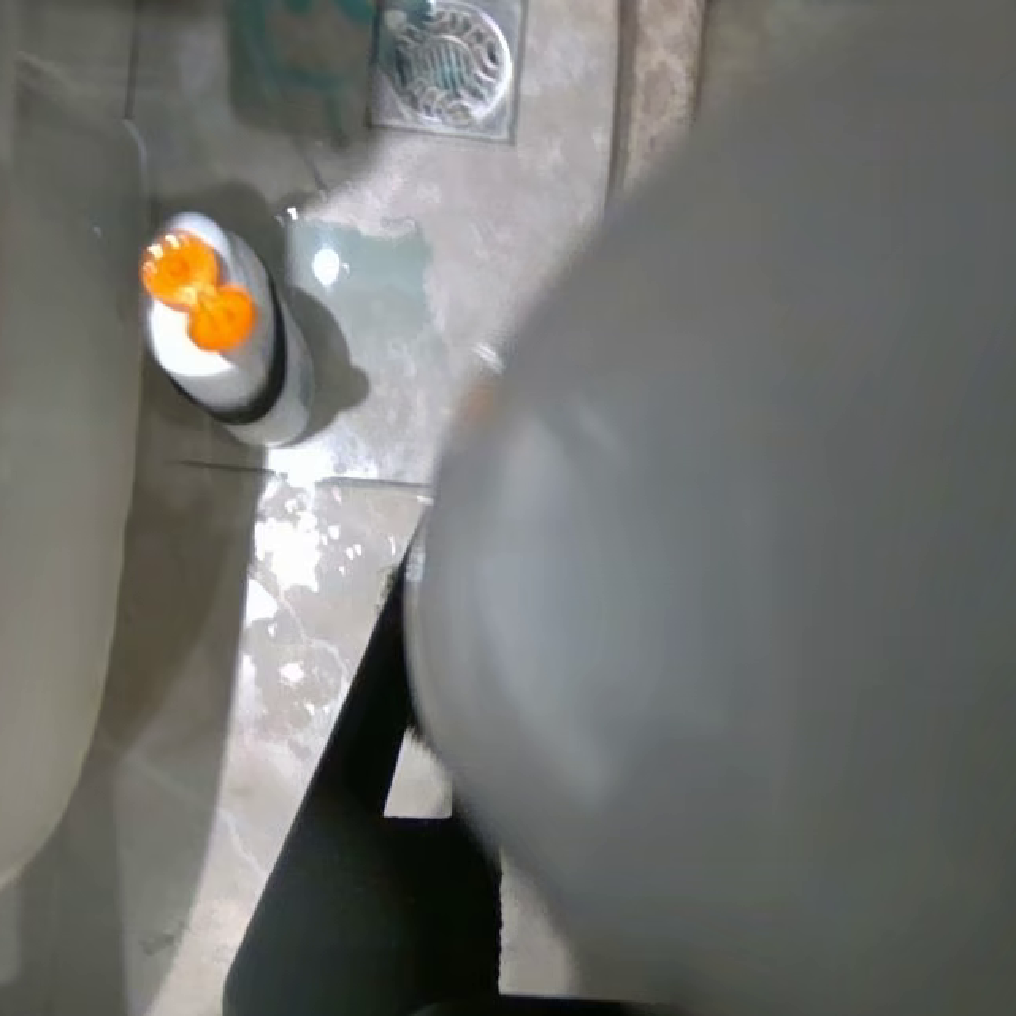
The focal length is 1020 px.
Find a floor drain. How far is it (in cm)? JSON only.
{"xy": [446, 54], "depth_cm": 71.1}
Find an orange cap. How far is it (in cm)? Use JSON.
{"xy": [229, 333], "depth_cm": 41.8}
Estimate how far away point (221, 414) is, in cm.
53.0
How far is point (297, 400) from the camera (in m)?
0.626
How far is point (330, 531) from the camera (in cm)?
70.1
